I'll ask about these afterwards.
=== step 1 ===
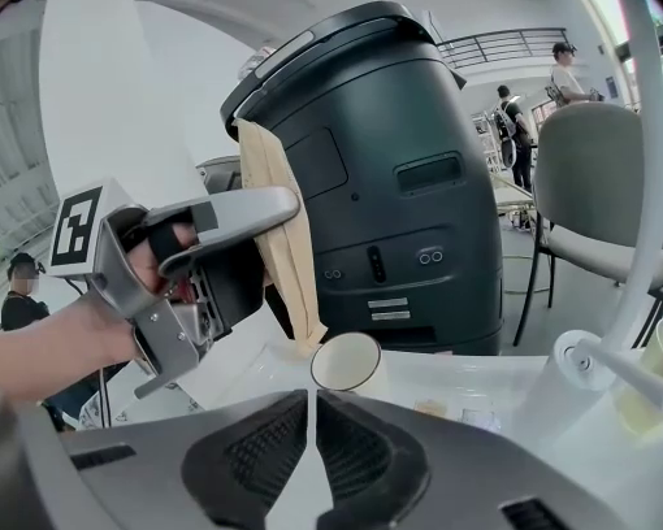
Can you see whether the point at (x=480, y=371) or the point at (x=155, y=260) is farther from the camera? The point at (x=480, y=371) is the more distant one.
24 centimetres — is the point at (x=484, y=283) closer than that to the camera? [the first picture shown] No
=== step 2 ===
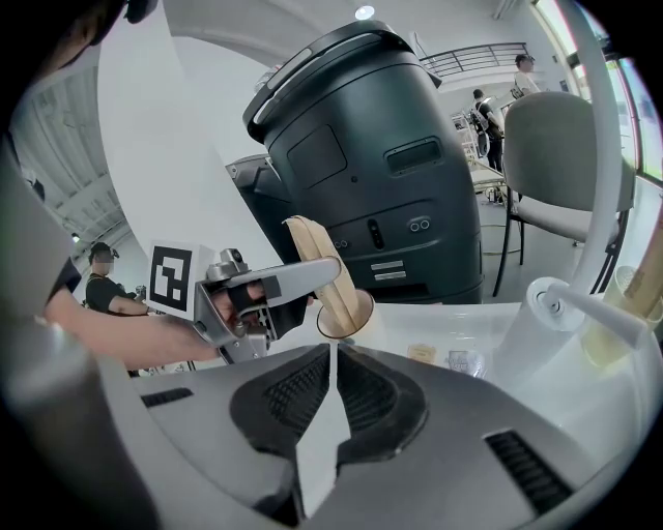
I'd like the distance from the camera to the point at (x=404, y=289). I'd estimate 47.7 centimetres.
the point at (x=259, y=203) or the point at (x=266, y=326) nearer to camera That would be the point at (x=266, y=326).
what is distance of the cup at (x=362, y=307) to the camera Roughly 18.4 centimetres from the viewpoint.
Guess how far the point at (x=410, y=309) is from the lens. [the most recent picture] Depth: 22.7 centimetres.
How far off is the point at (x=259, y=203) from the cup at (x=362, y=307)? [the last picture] Somewhere around 68.4 centimetres.
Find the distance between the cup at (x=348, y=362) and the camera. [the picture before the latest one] 18.4 centimetres, roughly.
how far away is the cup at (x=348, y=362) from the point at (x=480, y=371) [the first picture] roughly 16.3 centimetres
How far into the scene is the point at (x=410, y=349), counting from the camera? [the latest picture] 19.5 centimetres.
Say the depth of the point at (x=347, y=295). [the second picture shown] That's 17.7 centimetres.
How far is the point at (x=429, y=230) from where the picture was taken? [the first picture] The camera is 37.3 centimetres from the point at (x=429, y=230).
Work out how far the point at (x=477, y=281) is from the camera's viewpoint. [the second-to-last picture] Roughly 38.1 centimetres.
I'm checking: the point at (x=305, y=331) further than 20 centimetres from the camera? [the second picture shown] Yes
